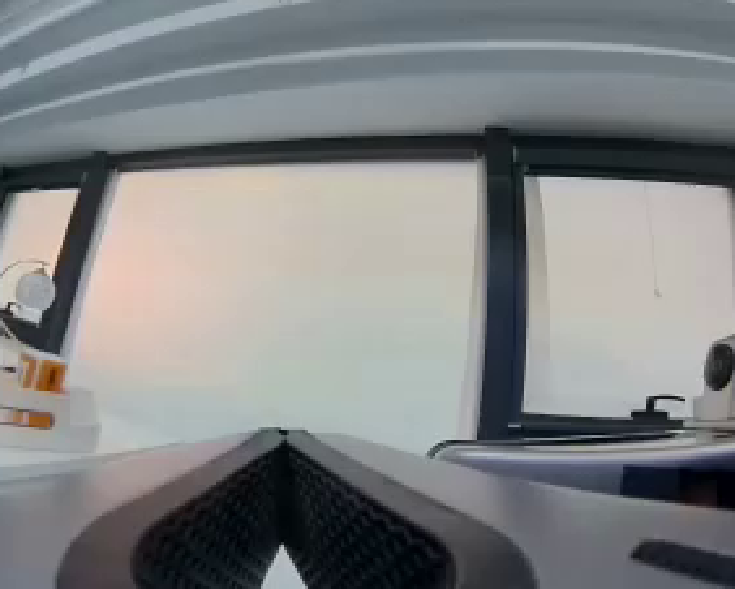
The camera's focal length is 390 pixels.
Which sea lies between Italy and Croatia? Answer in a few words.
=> The Adriatic Sea
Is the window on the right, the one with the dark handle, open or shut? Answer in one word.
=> Shut
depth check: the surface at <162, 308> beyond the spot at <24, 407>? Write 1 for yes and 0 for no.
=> 1
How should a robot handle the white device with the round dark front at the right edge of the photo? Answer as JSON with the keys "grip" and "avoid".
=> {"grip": "hold the white body gently by its sides", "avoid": "touching or scratching the round dark front"}
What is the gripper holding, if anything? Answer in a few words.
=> Nothing that can be seen
